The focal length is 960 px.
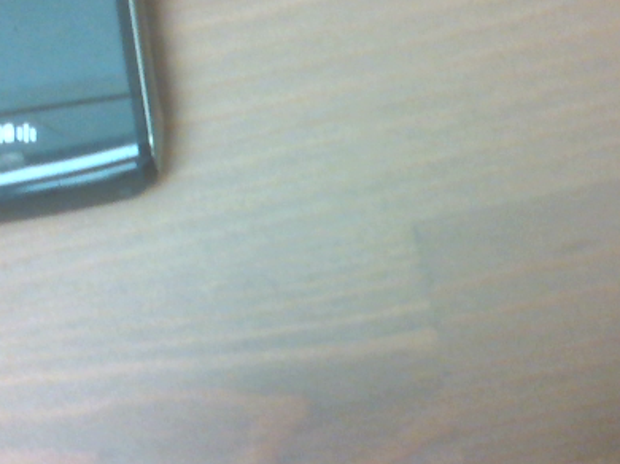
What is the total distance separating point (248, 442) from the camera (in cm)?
17.1

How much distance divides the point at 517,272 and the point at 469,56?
40 millimetres

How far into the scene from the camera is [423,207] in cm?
17.3

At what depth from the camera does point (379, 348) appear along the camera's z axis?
0.172 meters

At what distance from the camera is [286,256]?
174mm

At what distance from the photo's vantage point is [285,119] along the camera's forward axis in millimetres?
175

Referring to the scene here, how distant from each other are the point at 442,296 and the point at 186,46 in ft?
0.214

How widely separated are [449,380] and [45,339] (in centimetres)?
7.2

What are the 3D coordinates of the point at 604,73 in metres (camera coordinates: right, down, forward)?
(0.053, -0.029, 0.174)

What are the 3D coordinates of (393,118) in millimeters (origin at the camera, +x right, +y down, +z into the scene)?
(15, -21, 175)

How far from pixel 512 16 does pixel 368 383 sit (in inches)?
2.82

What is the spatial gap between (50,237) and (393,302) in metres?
0.063

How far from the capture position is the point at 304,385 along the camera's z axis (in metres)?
0.172

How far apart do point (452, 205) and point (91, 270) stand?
0.066 meters

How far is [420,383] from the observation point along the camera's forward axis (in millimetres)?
171

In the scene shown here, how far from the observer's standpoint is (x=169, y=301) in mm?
174

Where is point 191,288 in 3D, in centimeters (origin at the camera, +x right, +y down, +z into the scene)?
(-2.1, 1.0, 17.4)

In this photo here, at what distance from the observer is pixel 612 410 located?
0.170 m
